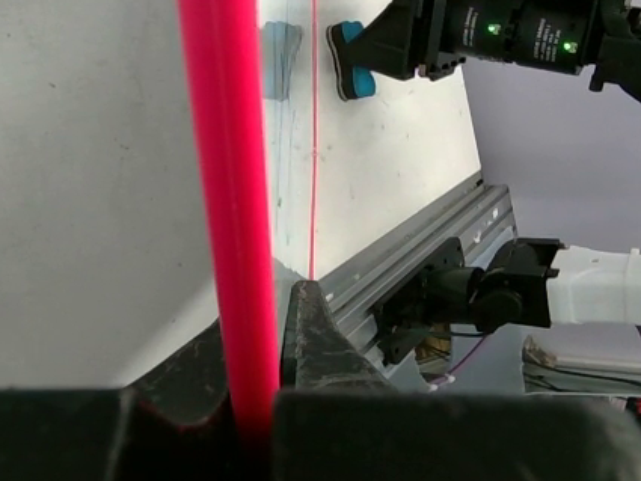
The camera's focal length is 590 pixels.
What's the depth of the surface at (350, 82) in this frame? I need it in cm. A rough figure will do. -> 55 centimeters
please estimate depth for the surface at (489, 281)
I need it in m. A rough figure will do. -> 0.58 meters
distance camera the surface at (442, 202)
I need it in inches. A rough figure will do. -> 29 inches
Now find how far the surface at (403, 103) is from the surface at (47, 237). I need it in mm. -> 436 millimeters
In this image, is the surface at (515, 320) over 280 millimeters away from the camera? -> Yes
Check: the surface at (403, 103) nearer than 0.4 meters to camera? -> No
